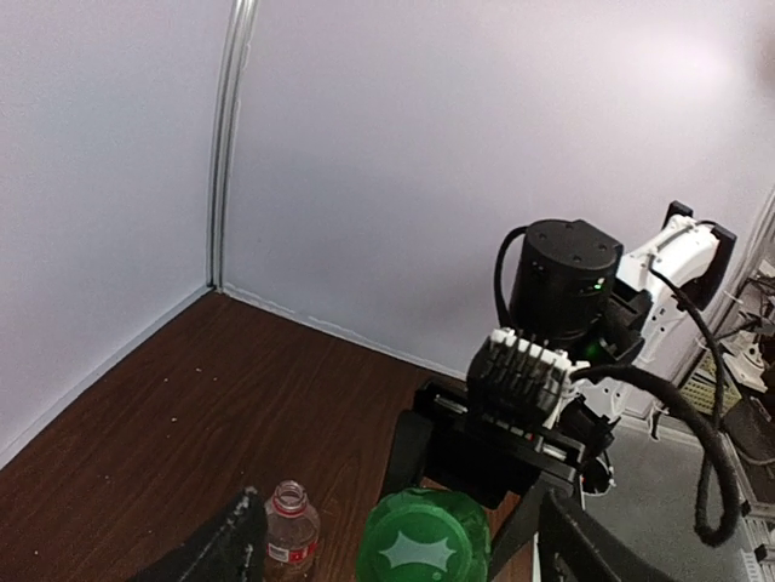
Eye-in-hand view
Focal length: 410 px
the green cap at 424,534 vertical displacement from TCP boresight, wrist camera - Down: 4.4 cm.
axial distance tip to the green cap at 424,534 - 2.3 cm.
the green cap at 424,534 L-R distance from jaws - Right: 0.8 cm.
